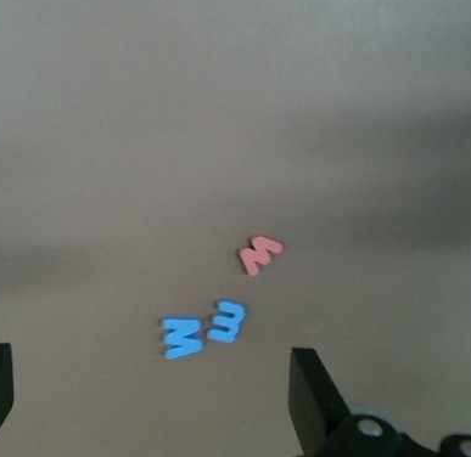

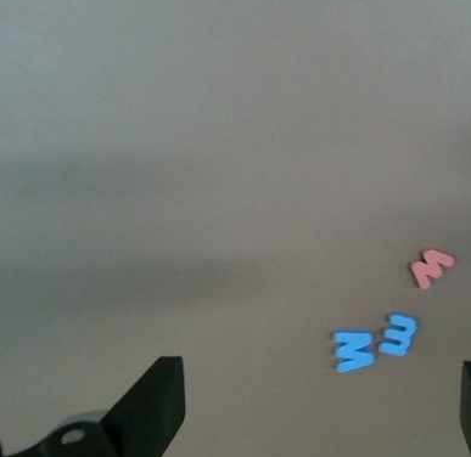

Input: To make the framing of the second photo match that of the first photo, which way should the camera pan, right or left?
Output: Right.
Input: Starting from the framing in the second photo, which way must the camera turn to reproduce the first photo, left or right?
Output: Right.
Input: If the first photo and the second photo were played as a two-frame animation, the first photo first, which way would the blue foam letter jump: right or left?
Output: Right.
